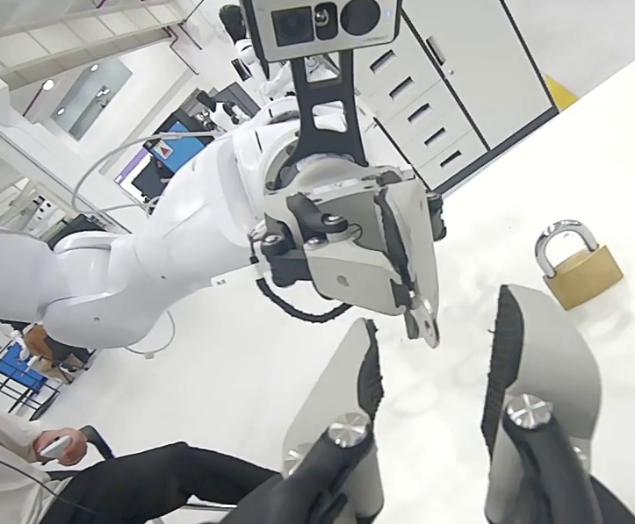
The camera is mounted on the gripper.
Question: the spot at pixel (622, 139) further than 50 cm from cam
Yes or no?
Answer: no

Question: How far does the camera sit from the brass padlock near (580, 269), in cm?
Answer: About 24 cm.

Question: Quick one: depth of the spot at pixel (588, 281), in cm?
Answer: Around 24 cm.

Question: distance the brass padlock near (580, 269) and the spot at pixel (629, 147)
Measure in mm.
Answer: Best guess: 167 mm.

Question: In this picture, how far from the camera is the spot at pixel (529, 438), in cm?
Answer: Looks like 7 cm.

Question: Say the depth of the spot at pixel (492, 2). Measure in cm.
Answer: Its depth is about 188 cm.

